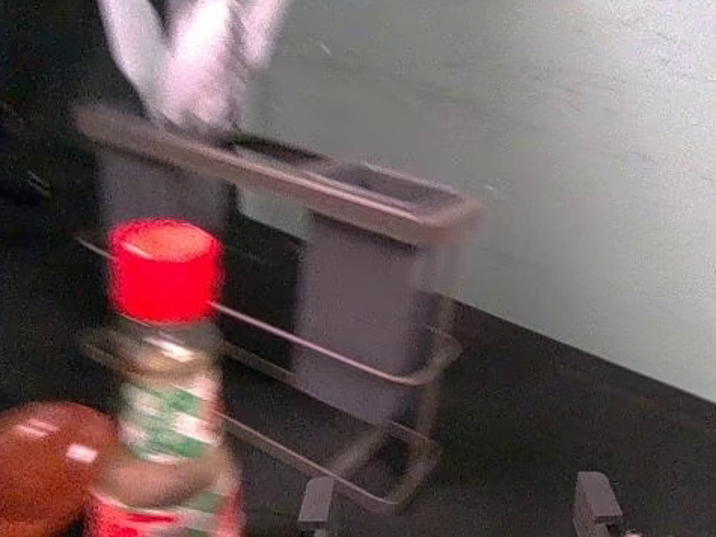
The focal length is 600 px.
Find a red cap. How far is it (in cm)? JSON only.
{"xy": [166, 266], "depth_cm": 18.2}
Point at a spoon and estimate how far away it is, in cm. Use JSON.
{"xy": [29, 466], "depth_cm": 27.1}
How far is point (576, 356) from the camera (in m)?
0.512
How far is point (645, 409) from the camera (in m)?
0.453
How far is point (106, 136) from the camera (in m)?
0.327
